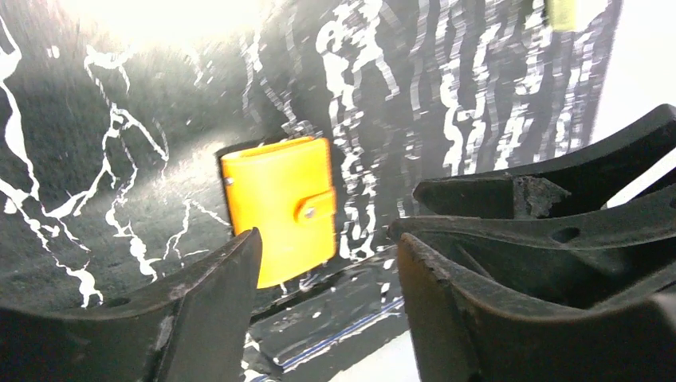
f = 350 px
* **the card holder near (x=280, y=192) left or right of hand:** left
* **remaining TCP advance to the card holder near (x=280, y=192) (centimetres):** 7.5
